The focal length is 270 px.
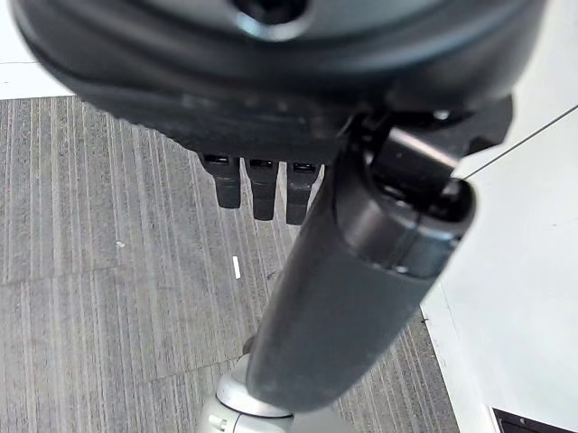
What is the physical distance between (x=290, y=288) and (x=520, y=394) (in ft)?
2.092

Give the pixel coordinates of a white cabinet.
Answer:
[524,271]

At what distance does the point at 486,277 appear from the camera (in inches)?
20.15

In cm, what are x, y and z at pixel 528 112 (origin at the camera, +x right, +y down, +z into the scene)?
(31.9, -16.2, 38.6)

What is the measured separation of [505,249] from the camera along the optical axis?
0.464m

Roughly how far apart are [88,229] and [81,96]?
2.339 feet

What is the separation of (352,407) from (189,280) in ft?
1.517

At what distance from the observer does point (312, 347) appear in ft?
0.247

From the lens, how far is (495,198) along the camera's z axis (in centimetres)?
46.3

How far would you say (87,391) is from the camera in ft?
1.754

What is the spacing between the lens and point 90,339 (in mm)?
562

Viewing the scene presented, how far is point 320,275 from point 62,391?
727 mm

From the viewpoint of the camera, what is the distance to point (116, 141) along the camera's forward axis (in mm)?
674

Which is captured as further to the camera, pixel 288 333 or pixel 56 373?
pixel 56 373

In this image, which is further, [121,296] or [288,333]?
[121,296]

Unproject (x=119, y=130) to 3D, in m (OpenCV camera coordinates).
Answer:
(-0.449, -0.240, 0.682)

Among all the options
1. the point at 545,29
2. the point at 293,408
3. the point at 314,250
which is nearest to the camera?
the point at 314,250

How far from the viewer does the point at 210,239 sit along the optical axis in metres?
0.659
